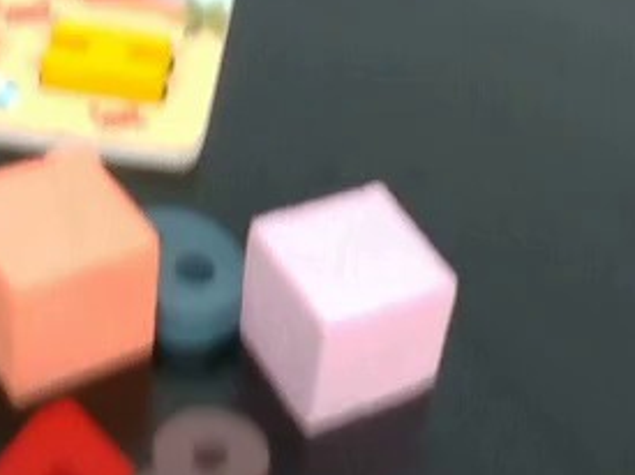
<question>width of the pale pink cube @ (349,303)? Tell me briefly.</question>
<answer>A gripper closing on the pale pink cube @ (349,303) needs an opening of about 5.1 cm.</answer>
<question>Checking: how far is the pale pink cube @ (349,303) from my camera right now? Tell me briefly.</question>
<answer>The distance from the camera to the pale pink cube @ (349,303) is 30.1 cm.</answer>
